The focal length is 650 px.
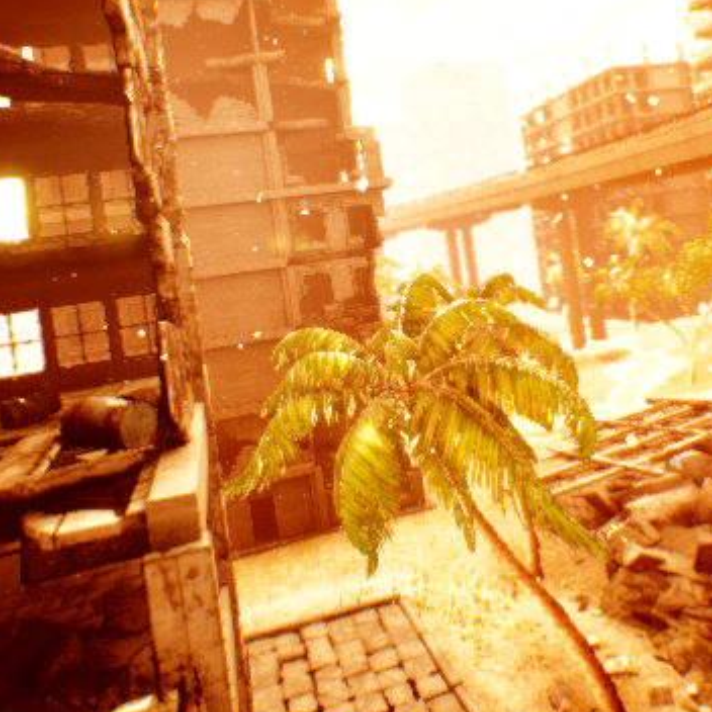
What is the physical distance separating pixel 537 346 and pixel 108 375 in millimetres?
14442

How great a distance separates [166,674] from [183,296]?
5958mm

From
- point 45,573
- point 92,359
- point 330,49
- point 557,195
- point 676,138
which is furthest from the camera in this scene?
point 557,195

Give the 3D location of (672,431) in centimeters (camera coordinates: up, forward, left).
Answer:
(-373, 3430, -1664)

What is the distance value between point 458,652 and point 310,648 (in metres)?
4.48

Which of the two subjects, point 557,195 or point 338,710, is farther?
point 557,195

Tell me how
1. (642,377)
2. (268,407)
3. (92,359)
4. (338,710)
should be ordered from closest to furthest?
1. (268,407)
2. (338,710)
3. (92,359)
4. (642,377)

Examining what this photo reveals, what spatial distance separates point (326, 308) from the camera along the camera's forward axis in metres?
29.9

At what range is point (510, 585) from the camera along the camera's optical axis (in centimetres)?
2394

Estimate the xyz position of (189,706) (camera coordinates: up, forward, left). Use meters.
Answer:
(-2.88, 6.11, 1.39)

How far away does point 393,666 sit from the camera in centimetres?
1984

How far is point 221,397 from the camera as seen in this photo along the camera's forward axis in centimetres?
2950

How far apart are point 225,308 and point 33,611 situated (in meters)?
18.4

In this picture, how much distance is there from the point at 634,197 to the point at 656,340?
62.0ft

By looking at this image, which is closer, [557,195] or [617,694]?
[617,694]

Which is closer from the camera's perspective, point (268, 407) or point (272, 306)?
point (268, 407)

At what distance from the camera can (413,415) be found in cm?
1496

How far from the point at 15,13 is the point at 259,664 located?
18.7 meters

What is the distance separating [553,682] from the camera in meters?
17.6

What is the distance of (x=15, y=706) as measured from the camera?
8.17 m

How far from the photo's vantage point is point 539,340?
23.3 m

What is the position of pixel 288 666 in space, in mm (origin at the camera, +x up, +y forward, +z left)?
(-8756, 20694, 1899)

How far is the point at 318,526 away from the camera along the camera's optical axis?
3093cm
